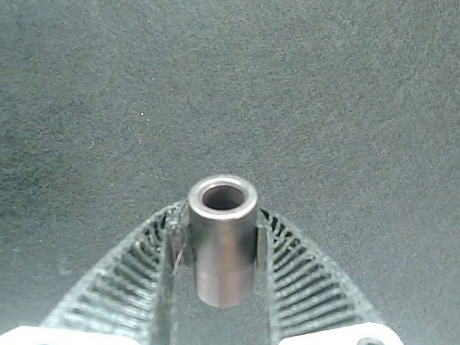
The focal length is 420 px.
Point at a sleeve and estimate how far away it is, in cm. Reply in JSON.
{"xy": [222, 257], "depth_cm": 11.9}
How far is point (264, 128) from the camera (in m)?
0.245
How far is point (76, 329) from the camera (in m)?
0.082
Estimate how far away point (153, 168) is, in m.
0.222
